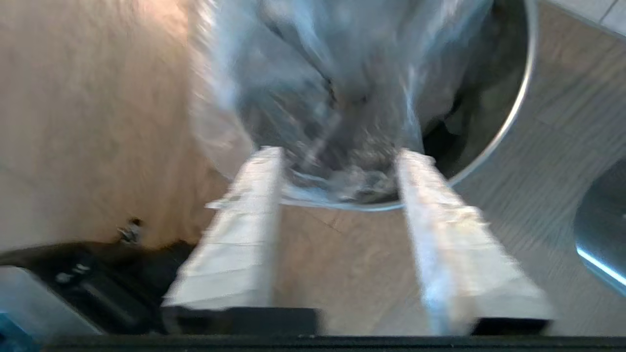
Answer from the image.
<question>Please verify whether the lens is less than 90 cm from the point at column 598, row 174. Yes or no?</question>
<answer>yes</answer>
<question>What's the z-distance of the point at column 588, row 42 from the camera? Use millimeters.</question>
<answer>The camera is 415 mm from the point at column 588, row 42.</answer>
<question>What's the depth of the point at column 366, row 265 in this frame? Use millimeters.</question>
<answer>It's about 547 mm away.</answer>
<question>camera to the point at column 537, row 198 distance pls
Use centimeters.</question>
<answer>46.2 cm, roughly.</answer>
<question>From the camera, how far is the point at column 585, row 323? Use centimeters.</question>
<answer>Close to 47.9 cm.</answer>
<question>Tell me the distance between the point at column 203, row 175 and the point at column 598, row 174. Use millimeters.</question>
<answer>roughly 631 mm</answer>
